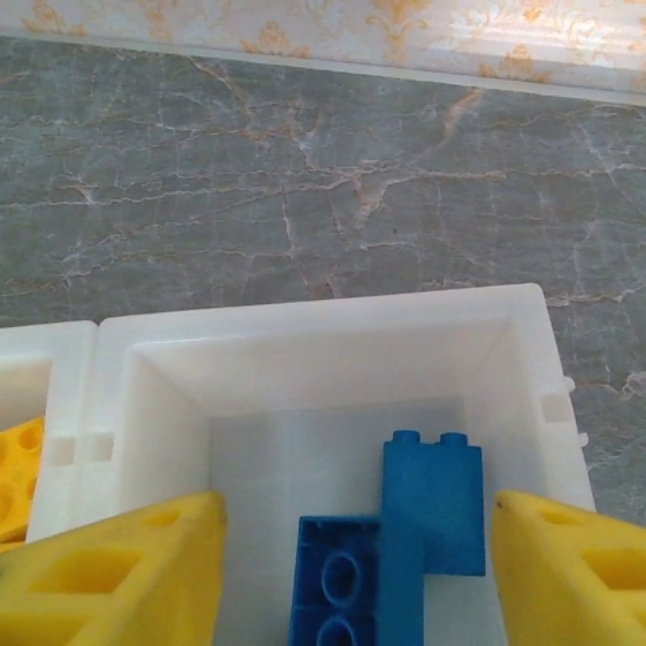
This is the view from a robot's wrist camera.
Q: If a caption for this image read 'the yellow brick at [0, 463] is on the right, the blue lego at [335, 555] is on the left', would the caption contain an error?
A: Yes
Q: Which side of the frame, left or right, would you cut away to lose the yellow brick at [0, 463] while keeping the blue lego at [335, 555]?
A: Left
